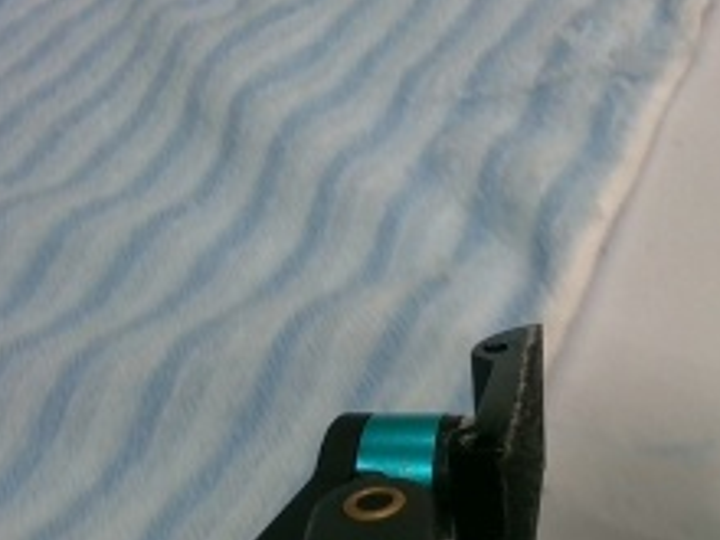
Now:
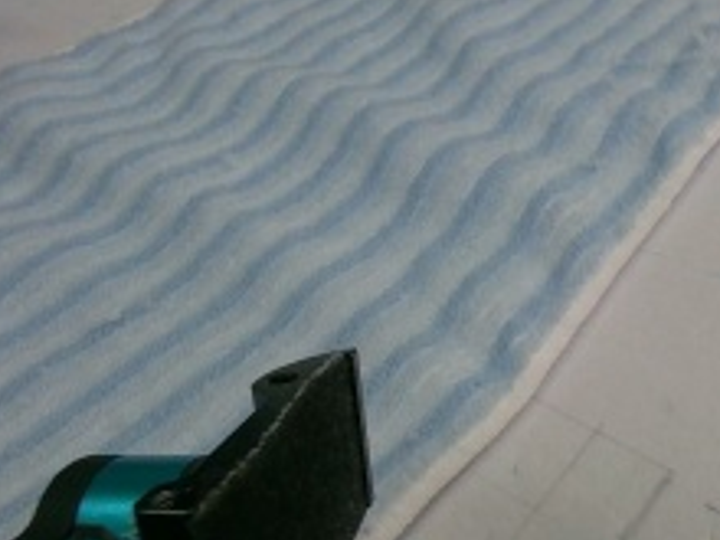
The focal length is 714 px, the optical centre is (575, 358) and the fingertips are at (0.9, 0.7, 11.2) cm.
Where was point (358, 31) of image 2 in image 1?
[90, 102]
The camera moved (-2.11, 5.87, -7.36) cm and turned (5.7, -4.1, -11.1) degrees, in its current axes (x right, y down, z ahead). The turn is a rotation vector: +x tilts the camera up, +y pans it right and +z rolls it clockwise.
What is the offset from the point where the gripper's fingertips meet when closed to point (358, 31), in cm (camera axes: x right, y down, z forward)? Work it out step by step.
Same point in image 1: (90, 102)
Lens distortion: small
Corrected for the turn = (90, 102) rotated by (-5.7, 4.1, 11.1) degrees = (222, 112)
Disparity in x = 222 - 358 = -136 px
Pixels from centre = 222 - 575 = -353 px
Depth = (focal length * move right - pixels from centre * move ahead) / disparity = (714 * (-2.11) - (-353) * (-7.36)) / (-136) = (-1506.54 - 2598.08) / (-136) = -4104.62 / (-136) = 30.2 cm
Right of the camera ≈ -9.2 cm
Down from the camera ≈ -14.0 cm
Offset = (right, down, depth) - fingertips = (-9.2, -14.0, 30.2) - (0.9, 0.7, 11.2) = (-10.1, -14.7, 19.0) cm
Is that point where the fingertips would close? no
